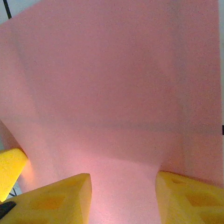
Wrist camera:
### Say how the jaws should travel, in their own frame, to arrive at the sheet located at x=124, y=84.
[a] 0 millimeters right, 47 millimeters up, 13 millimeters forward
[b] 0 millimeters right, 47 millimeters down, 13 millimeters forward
[a]

